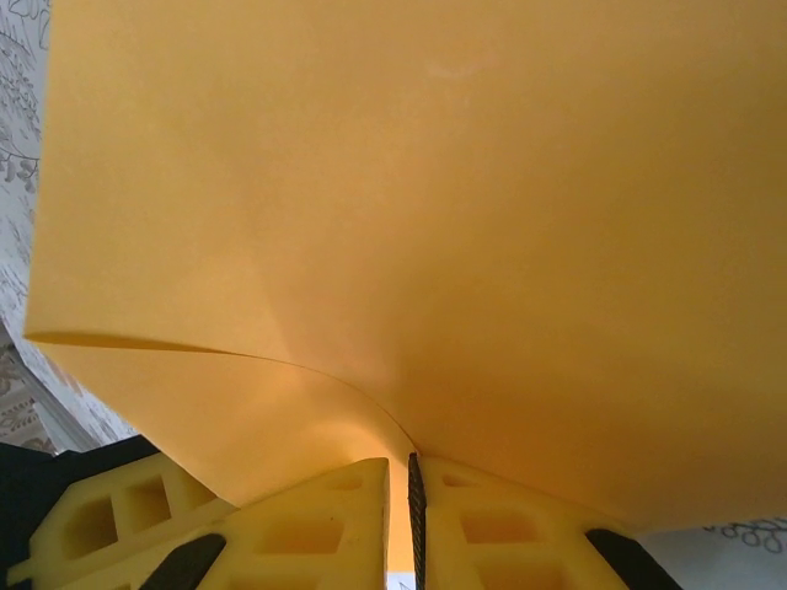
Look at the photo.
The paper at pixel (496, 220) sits 5.6 centimeters from the gripper's fingertips.
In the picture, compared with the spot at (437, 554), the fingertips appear higher.
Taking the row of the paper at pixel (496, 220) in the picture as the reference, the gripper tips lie below it.
